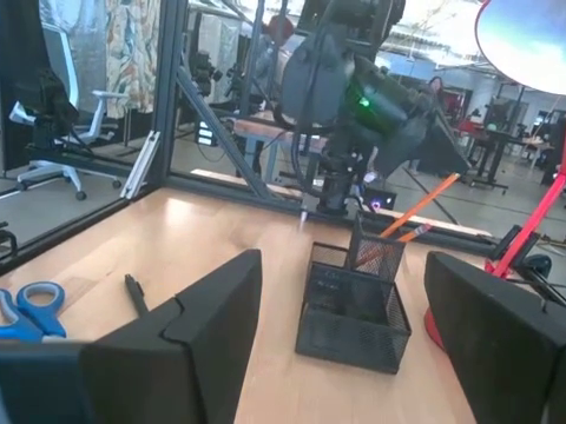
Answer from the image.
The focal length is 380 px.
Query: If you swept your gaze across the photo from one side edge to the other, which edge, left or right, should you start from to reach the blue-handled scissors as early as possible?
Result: Left.
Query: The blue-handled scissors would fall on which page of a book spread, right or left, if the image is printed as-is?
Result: Left.
